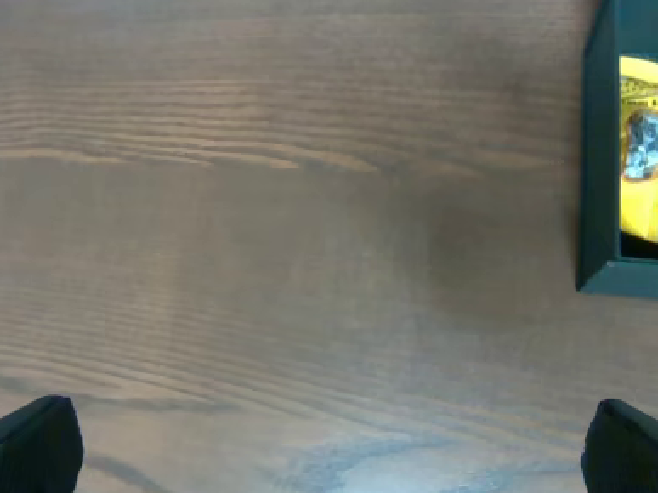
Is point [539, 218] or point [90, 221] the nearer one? point [539, 218]
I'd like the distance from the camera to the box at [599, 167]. 33.4cm
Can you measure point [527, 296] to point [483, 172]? 9.3cm
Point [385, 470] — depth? 35.2cm
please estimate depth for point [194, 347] 40.5cm
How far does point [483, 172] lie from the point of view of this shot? 39.2cm
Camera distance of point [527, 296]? 36.2cm
